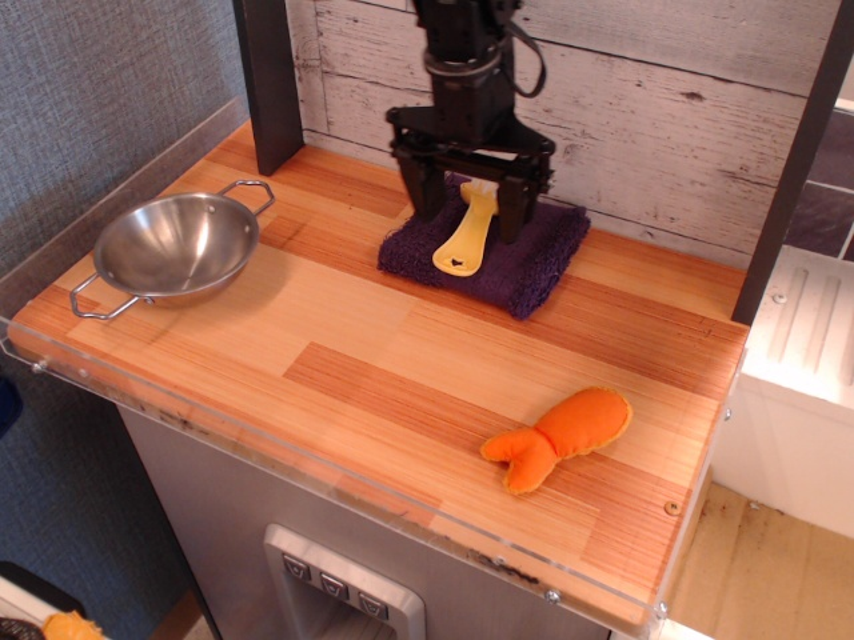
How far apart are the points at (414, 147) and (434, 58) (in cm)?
6.6
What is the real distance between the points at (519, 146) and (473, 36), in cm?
6.4
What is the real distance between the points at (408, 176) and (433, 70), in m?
0.080
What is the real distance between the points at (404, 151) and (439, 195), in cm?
4.6
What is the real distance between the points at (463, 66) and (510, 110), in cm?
5.9
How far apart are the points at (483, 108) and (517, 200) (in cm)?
5.4
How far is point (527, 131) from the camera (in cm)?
44.2
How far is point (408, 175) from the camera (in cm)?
47.6
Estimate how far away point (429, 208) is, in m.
0.496
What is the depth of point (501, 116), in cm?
45.1
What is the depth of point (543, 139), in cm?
43.5
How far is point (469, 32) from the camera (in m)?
0.396
